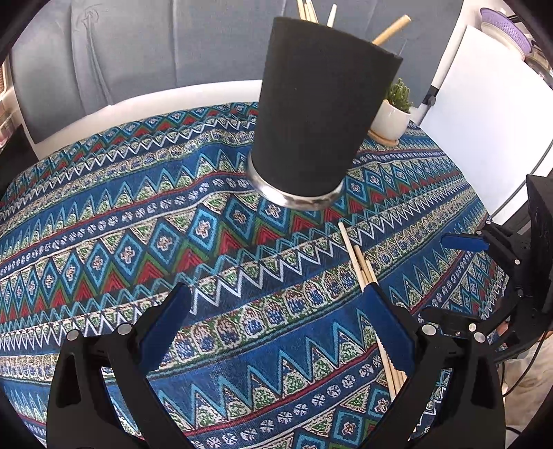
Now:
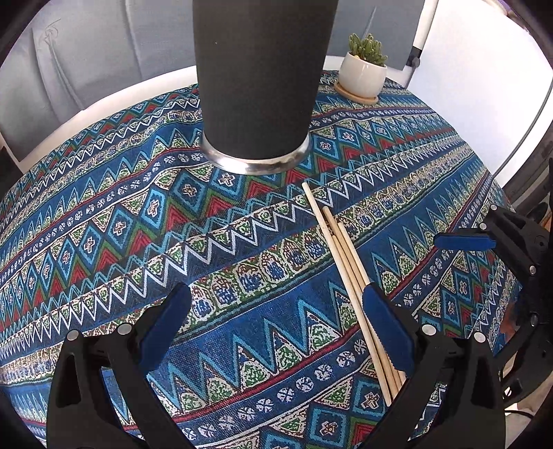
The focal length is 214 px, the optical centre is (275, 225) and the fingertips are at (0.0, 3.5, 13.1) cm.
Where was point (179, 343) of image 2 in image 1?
[229, 357]
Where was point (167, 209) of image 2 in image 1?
[219, 232]
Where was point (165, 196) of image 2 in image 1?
[217, 220]
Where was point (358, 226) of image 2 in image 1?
[380, 263]
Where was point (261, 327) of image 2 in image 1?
[303, 344]
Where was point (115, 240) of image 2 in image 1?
[159, 255]
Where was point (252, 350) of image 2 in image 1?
[294, 362]
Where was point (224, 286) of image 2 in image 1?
[274, 308]
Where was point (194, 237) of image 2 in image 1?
[248, 263]
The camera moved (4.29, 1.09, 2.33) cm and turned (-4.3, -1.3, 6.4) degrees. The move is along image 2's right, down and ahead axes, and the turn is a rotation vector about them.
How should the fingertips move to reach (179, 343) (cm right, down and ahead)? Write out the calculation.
Same point in image 1: (229, 357)
Lens distortion: too large to triangulate
Depth: about 11.2 cm
Right of the camera: about -6.2 cm
Down from the camera: about 7.6 cm
Offset = (right, down, depth) - fingertips = (-6.2, 7.6, 11.2) - (0.0, 3.5, 13.1) = (-6.2, 4.1, -1.9) cm
Is that point where the fingertips would close? no
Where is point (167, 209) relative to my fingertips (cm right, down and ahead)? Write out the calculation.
Same point in image 1: (219, 232)
Lens distortion: too large to triangulate
Depth: about 15.2 cm
Right of the camera: about -8.5 cm
Down from the camera: about -1.3 cm
Offset = (right, down, depth) - fingertips = (-8.5, -1.3, 15.2) - (0.0, 3.5, 13.1) = (-8.5, -4.8, 2.1) cm
Is that point where the fingertips would close? no
